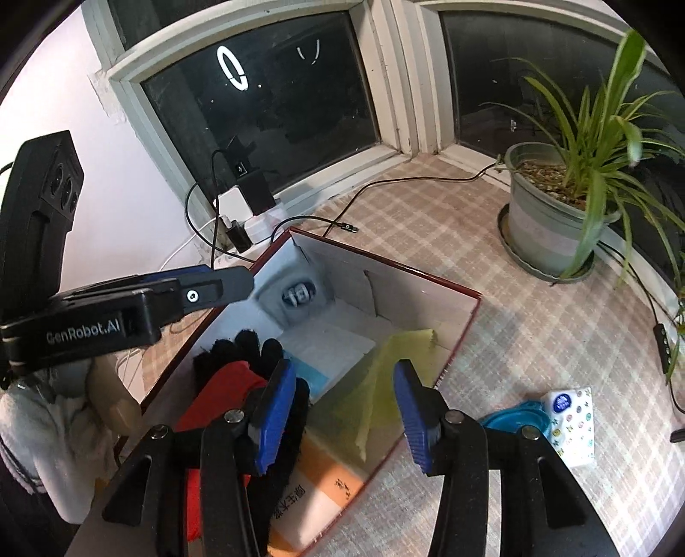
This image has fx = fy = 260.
[request] Distance from the surface at column 178, row 437 to the yellow cloth at column 385, row 386, in inches? Leave out the unit.
[reply] 6.6
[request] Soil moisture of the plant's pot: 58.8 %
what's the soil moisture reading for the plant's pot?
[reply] The soil moisture of the plant's pot is 58.8 %.
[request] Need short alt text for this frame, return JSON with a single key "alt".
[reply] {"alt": "Gripper jaws in front of an open box of assorted items, with a leafy plant by dark windows"}
[request] Find which of the surface at column 178, row 437 and the yellow cloth at column 385, row 386 lies farther from the camera.
[reply] yellow cloth at column 385, row 386
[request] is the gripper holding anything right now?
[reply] No, the jaws are open and don't appear to be gripping anything.
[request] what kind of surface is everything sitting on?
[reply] Everything is on a surface with a beige and white checked covering, next to some windows.
